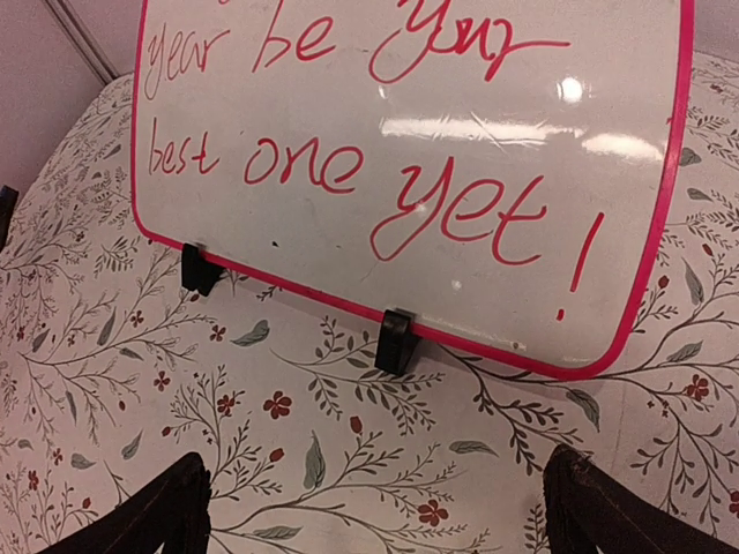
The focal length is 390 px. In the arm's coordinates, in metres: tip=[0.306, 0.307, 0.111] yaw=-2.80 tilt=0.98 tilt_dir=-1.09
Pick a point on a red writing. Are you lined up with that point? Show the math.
Red writing: pixel (473, 35)
Going straight down, the gripper lands at: (419, 477)
Gap right in the image ≈ 0.052 m
Gap up in the image ≈ 0.156 m
Image right, in the arm's axes = (cos(yaw), sin(yaw)) = (cos(-2.80), sin(-2.80)) = (-0.942, -0.335)
Image up, in the arm's axes = (-sin(yaw), cos(yaw)) = (0.335, -0.942)
Move = gap right × image right + gap up × image up = 0.052 × (-0.942, -0.335) + 0.156 × (0.335, -0.942) = (0.003, -0.164) m
Target = tip + move = (0.306, 0.307) + (0.003, -0.164) = (0.309, 0.143) m
Length of the move = √(0.003² + (-0.164)²) = 0.164 m
Lined up (within 0.02 m)? 0.164 ≥ 0.02, so no
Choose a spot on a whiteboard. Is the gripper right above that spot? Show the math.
Whiteboard: pixel (460, 164)
Going straight down, the gripper lands at: (419, 477)
Gap right in the image ≈ 0.036 m
Gap up in the image ≈ 0.119 m
Image right, in the arm's axes = (cos(yaw), sin(yaw)) = (cos(-2.80), sin(-2.80)) = (-0.942, -0.335)
Image up, in the arm's axes = (-sin(yaw), cos(yaw)) = (0.335, -0.942)
Move = gap right × image right + gap up × image up = 0.036 × (-0.942, -0.335) + 0.119 × (0.335, -0.942) = (0.006, -0.124) m
Target = tip + move = (0.306, 0.307) + (0.006, -0.124) = (0.312, 0.183) m
Length of the move = √(0.006² + (-0.124)²) = 0.124 m
Lined up (within 0.02 m)? 0.124 ≥ 0.02, so no
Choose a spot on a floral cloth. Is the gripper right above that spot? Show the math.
Floral cloth: pixel (129, 372)
Going straight down, the gripper lands at: (419, 477)
Gap right in the image ≈ -0.206 m
Gap up in the image ≈ 0.064 m
Image right, in the arm's axes = (cos(yaw), sin(yaw)) = (cos(-2.80), sin(-2.80)) = (-0.942, -0.335)
Image up, in the arm's axes = (-sin(yaw), cos(yaw)) = (0.335, -0.942)
Move = gap right × image right + gap up × image up = -0.206 × (-0.942, -0.335) + 0.064 × (0.335, -0.942) = (0.215, 0.009) m
Target = tip + move = (0.306, 0.307) + (0.215, 0.009) = (0.521, 0.316) m
Length of the move = √(0.215² + 0.009²) = 0.215 m
Lined up (within 0.02 m)? 0.215 ≥ 0.02, so no
